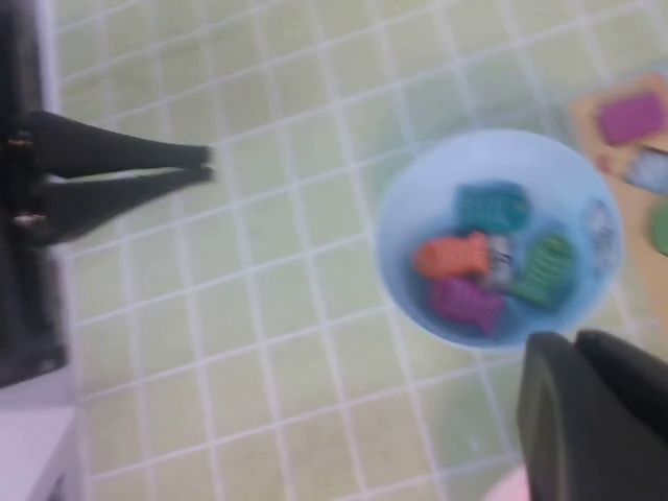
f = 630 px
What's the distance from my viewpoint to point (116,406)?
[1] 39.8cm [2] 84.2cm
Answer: [1] 39.8cm
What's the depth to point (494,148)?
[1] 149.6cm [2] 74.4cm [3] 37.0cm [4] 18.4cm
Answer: [3] 37.0cm
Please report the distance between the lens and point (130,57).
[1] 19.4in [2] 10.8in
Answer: [1] 19.4in
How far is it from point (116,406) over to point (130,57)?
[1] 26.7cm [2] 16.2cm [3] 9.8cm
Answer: [1] 26.7cm
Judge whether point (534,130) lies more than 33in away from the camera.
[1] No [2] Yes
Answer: [1] No
